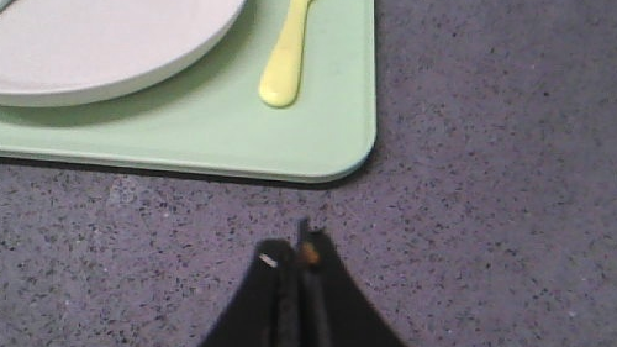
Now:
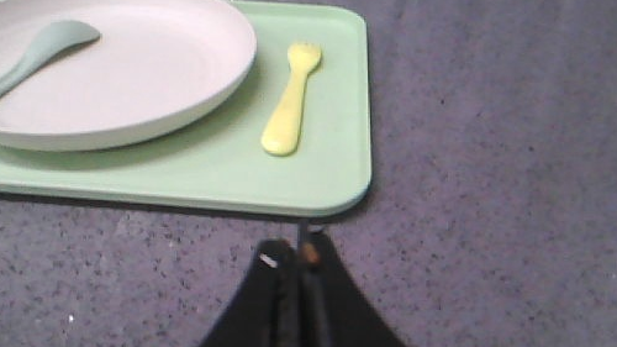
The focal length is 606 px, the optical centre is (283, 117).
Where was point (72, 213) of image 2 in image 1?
[61, 177]
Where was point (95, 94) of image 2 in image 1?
[78, 30]
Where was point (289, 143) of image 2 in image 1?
[288, 93]
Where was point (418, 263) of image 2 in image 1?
[422, 234]
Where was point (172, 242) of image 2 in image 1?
[167, 212]
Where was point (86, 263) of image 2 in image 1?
[80, 238]
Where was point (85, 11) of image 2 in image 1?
out of view
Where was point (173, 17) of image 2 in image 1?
out of view
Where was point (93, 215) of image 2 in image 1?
[83, 180]
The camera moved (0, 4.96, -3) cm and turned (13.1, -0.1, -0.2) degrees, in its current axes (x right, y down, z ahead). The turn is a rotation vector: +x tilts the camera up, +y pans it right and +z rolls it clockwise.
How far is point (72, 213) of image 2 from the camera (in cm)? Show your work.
Match in image 1: (61, 177)
Lens distortion: small
With the camera's turn undone = (61, 177) rotated by (-13.1, 0.1, 0.2) degrees = (51, 322)
Disparity in y = 322 - 213 = 109 px
Pixels from centre = 322 - 117 = 205 px
Depth = (focal length * move down - pixels from centre * move ahead) / disparity = (606 * 4.96 - 205 * (-3)) / 109 = (3005.76 - (-615)) / 109 = 3620.76 / 109 = 33.2 cm
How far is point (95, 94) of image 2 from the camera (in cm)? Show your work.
Match in image 1: (78, 30)
Lens distortion: small
With the camera's turn undone = (78, 30) rotated by (-13.1, 0.1, 0.2) degrees = (81, 169)
Disparity in y = 169 - 94 = 75 px
Pixels from centre = 169 - 117 = 52 px
Depth = (focal length * move down - pixels from centre * move ahead) / disparity = (606 * 4.96 - 52 * (-3)) / 75 = (3005.76 - (-156)) / 75 = 3161.76 / 75 = 42.2 cm
